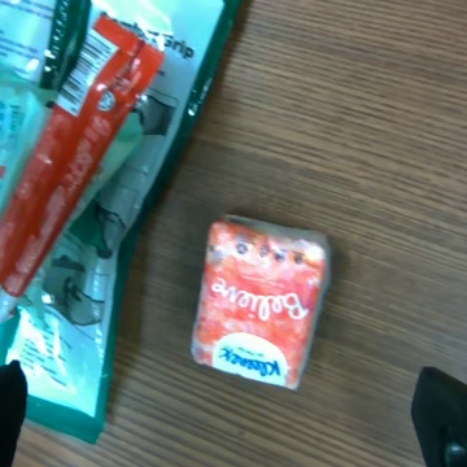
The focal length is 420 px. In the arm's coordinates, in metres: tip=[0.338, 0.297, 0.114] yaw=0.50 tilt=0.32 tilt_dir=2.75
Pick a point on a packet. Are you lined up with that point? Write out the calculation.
Packet: pixel (267, 258)
Where the gripper would land: (264, 272)
Error right in the image ≈ 0.002 m
Error up in the image ≈ 0.007 m
Image right, in the arm's axes = (cos(yaw), sin(yaw)) = (cos(0.50), sin(0.50)) = (0.878, 0.479)
Image up, in the arm's axes = (-sin(yaw), cos(yaw)) = (-0.479, 0.878)
Move = error right * image right + error up * image up = 0.002 * (0.878, 0.479) + 0.007 * (-0.479, 0.878) = (-0.002, 0.007) m
Goal = tip + move = (0.338, 0.297) + (-0.002, 0.007) = (0.336, 0.304) m
Length of the move = sqrt((-0.002)^2 + 0.007^2) = 0.007 m
Lined up (within 0.02 m)? 0.007 < 0.02, so yes
